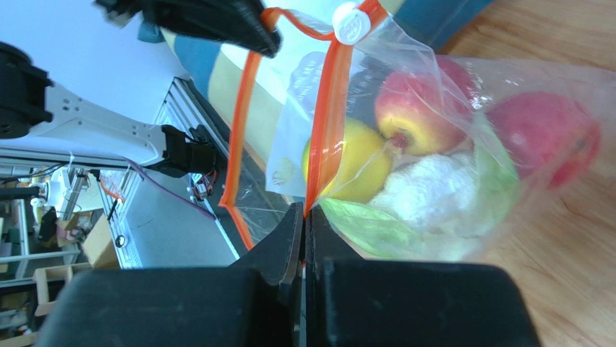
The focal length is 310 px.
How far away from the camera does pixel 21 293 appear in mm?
3431

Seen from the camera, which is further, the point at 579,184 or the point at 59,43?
the point at 59,43

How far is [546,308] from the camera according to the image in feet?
0.986

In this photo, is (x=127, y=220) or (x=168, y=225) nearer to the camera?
(x=168, y=225)

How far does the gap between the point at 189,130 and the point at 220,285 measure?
77.4 cm

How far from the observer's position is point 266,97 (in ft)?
1.249

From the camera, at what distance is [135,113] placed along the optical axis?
33.84 inches

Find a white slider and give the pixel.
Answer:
(350,21)

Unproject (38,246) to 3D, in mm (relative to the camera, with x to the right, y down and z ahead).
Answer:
(-3270, 905, 3782)

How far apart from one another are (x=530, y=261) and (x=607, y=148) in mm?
126

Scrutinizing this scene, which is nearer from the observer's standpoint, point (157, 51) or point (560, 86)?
point (560, 86)

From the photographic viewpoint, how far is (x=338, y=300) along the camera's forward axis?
0.033 metres

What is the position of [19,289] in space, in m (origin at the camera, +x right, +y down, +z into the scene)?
(-3.144, 1.293, 3.405)

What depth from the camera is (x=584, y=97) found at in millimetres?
284

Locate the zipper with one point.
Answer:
[323, 123]

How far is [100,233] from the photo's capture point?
1.263 m

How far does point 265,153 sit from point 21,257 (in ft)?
14.958

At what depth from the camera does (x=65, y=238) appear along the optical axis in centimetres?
384.6

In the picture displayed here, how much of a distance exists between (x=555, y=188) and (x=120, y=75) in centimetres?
87.5
